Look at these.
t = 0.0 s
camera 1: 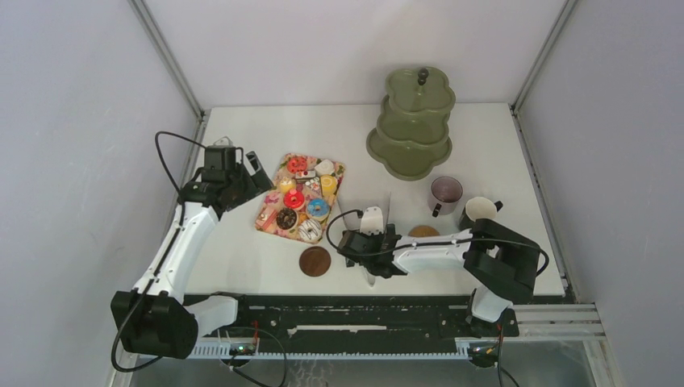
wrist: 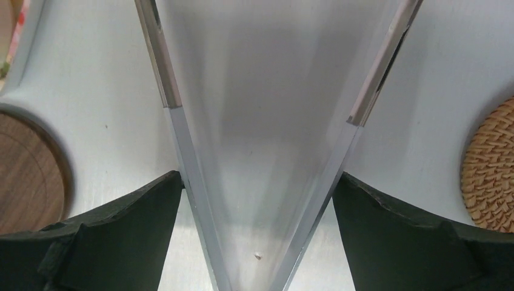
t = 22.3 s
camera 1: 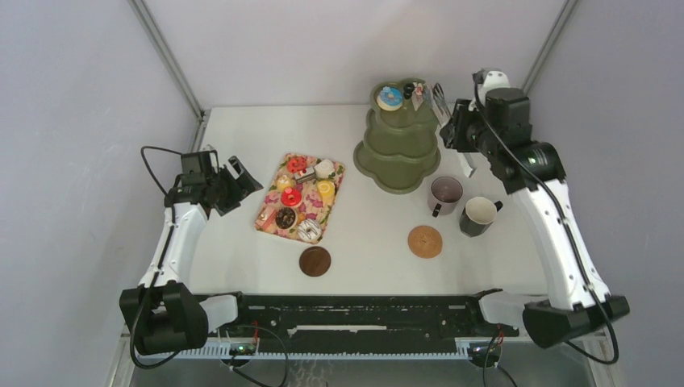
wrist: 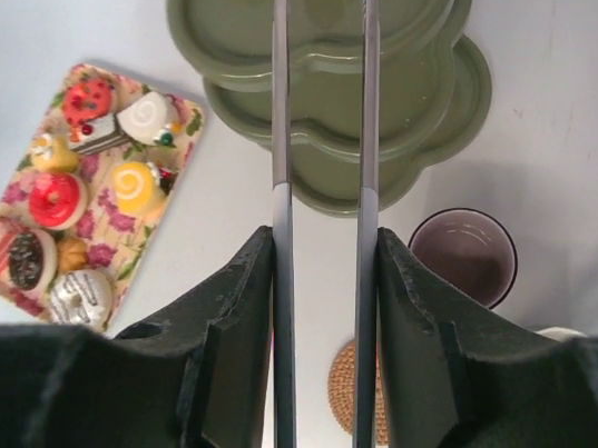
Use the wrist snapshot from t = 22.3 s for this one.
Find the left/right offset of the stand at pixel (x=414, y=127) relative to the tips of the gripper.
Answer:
6.6 centimetres to the right
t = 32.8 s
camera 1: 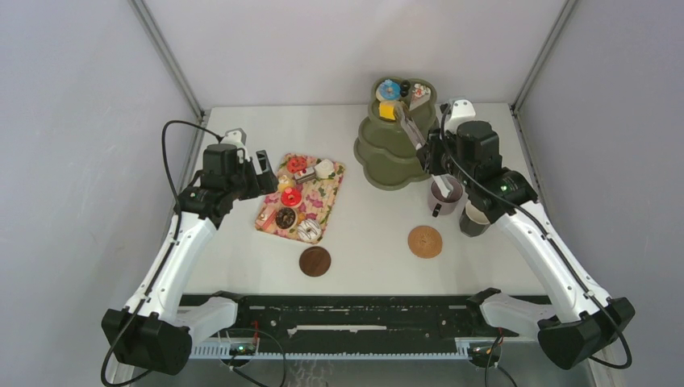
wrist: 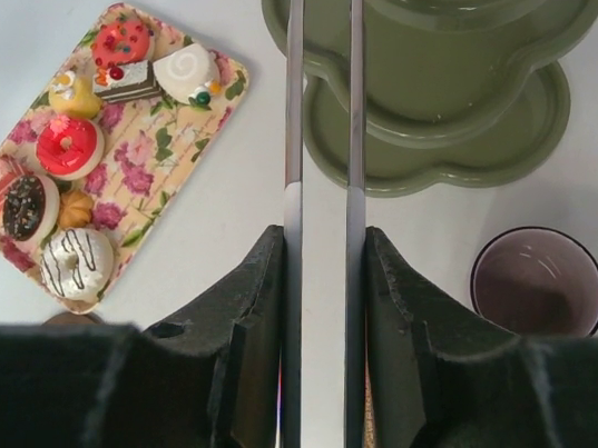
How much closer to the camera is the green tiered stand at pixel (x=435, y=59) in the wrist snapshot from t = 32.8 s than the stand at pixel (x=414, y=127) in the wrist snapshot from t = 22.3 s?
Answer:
5.9 centimetres
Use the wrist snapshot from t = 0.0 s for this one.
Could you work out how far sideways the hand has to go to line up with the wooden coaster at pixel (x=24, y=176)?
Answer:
13.2 centimetres to the left
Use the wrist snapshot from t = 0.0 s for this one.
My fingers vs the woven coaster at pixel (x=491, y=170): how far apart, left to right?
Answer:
13.1 centimetres to the right
